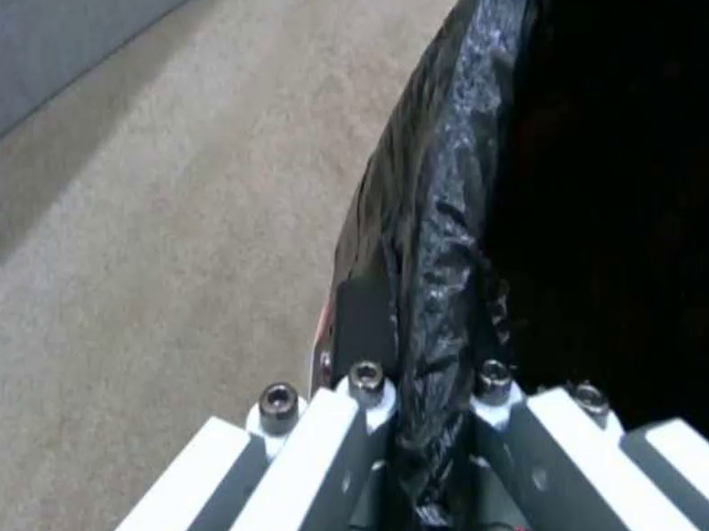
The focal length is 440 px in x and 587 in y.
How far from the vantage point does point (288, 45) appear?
0.64 metres

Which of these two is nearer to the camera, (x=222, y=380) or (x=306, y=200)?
(x=222, y=380)

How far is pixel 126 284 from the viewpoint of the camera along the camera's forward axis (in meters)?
0.46

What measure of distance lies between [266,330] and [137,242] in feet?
0.53

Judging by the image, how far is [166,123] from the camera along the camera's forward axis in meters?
0.55

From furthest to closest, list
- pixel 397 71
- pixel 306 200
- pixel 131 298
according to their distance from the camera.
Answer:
pixel 397 71 > pixel 306 200 > pixel 131 298

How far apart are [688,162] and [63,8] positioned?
0.60 meters

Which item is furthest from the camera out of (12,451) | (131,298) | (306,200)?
(306,200)

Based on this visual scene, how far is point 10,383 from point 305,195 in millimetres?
322

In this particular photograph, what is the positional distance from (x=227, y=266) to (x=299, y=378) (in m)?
0.12

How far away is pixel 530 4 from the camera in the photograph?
11.5 centimetres

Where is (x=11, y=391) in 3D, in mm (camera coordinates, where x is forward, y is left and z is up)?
(401, 313, -86)

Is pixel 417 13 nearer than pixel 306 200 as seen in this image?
No

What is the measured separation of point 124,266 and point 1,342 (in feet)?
0.39

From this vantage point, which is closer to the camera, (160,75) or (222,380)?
(222,380)

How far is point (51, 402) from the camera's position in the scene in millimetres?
402

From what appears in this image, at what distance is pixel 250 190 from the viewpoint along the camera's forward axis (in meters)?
0.52

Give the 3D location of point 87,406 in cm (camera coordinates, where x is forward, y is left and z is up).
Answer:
(40.4, 24.5, -9.8)

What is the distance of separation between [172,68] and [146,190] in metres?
0.16

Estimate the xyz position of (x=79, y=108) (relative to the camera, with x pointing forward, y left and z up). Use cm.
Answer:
(54.2, 33.8, 14.4)

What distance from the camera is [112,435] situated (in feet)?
1.30

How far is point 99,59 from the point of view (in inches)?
22.42

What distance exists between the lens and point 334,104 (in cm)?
60.0
